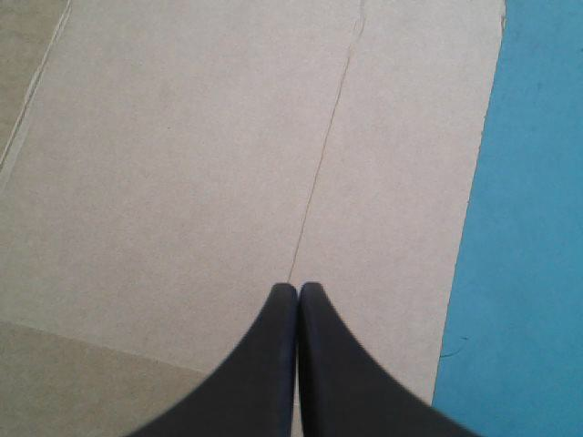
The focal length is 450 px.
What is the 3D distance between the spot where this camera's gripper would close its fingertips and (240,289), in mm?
160

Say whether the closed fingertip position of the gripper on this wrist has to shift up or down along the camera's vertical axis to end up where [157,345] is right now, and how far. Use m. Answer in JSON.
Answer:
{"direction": "down", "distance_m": 0.055}

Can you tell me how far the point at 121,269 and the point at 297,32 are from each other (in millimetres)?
195

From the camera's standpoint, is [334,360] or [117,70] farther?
[117,70]

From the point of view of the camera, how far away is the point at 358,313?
0.28 meters

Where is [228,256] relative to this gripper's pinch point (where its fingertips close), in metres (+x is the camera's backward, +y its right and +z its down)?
(-0.158, -0.040, 0.005)

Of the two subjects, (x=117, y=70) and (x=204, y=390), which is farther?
(x=117, y=70)

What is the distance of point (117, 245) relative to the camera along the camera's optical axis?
277 millimetres

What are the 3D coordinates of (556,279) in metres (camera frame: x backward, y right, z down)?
(-0.291, 0.170, 0.053)

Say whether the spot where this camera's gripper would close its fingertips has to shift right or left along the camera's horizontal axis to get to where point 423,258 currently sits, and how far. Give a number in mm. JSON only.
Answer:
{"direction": "right", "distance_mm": 83}

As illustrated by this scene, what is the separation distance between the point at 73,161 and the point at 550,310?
316 millimetres

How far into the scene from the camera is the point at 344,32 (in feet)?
1.03

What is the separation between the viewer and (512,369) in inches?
10.99

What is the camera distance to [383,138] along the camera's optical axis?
301 mm

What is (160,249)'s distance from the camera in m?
0.28

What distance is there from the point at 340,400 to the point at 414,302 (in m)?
0.23

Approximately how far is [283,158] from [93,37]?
150mm

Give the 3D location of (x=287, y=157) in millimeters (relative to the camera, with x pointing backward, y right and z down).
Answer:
(-295, -2, -26)

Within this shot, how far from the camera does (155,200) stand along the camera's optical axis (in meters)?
0.28

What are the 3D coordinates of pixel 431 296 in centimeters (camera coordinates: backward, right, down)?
(-28.4, 8.8, 6.2)

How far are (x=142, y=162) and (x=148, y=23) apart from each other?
97mm

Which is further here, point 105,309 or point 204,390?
point 105,309

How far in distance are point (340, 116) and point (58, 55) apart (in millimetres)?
189

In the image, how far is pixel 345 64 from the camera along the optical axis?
1.017ft

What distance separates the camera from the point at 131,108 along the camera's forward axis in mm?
294
